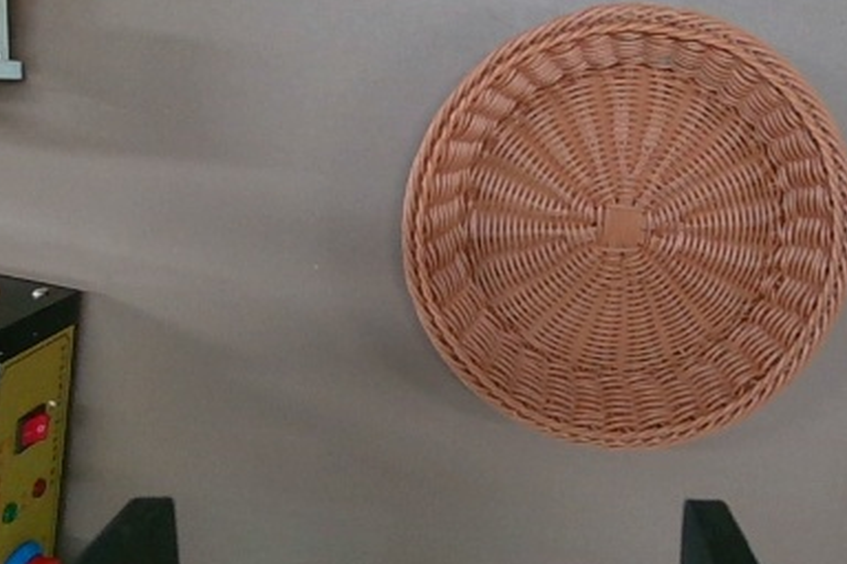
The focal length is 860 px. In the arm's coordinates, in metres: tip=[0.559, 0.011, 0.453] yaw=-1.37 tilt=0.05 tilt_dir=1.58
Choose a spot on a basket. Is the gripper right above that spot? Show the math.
Basket: pixel (629, 239)
Spot straight below the gripper: (510, 215)
Offset right in the picture ≈ 0.082 m
Offset up in the picture ≈ -0.017 m
Picture right, in the arm's axes = (cos(yaw), sin(yaw)) = (cos(-1.37), sin(-1.37)) = (0.199, -0.980)
Picture up, in the arm's axes = (-sin(yaw), cos(yaw)) = (0.980, 0.199)
Move = offset right * picture right + offset up * picture up = 0.082 * (0.199, -0.980) + (-0.017) * (0.980, 0.199) = (0.000, -0.084) m
Target = tip + move = (0.559, 0.011) + (0.000, -0.084) = (0.559, -0.073) m
Length of the move = sqrt(0.000^2 + (-0.084)^2) = 0.084 m
Lined up (within 0.02 m)? 0.084 >= 0.02, so no
